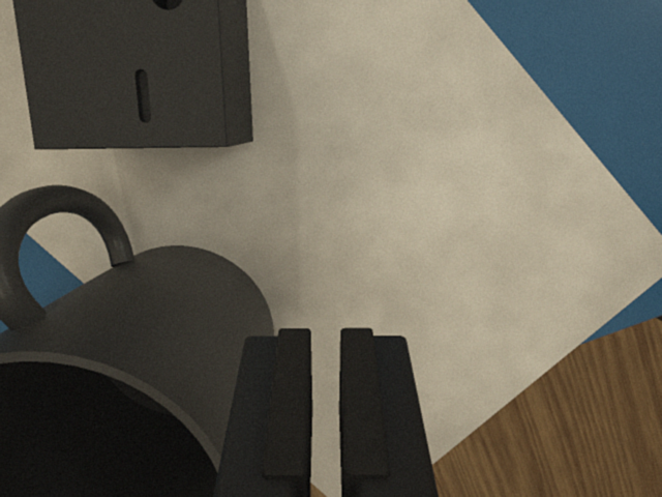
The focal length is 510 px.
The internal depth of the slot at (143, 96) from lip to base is 4 millimeters.
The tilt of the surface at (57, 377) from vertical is 2°.
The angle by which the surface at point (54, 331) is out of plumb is 0°.
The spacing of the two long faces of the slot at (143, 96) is 4 millimeters.
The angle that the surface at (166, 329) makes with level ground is 89°.
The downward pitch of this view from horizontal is 76°.
